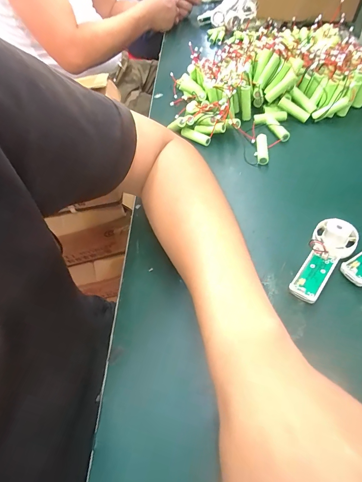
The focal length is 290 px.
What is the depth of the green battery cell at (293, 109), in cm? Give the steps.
Edge pixels: (280, 100), (307, 120)
True size ≈ 5.1 cm
Size in the image = √((307 − 280)² + (120 − 100)²) = 34 px
Depth = focal length × true size ÷ size in the image = 290 × 5.1 ÷ 34 = 43.5 cm
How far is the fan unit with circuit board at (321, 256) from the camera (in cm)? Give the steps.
Edge pixels: (344, 220), (304, 301)
True size ≈ 8.4 cm
Size in the image = √((344 − 304)² + (301 − 220)²) = 90 px
Depth = focal length × true size ÷ size in the image = 290 × 8.4 ÷ 90 = 27.1 cm
